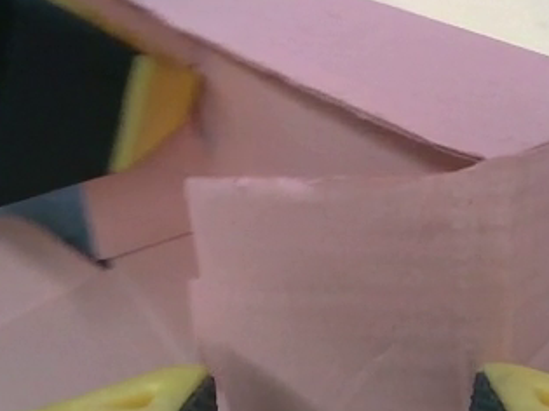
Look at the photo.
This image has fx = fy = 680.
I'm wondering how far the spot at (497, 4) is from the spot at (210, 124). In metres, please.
0.153 metres
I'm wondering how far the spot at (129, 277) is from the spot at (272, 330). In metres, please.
0.131 metres
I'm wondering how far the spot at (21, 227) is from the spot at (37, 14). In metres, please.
0.102 metres
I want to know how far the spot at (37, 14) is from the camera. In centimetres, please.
16.2 centimetres
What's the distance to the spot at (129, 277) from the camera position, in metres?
0.237 metres
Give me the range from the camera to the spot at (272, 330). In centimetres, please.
11.5 centimetres
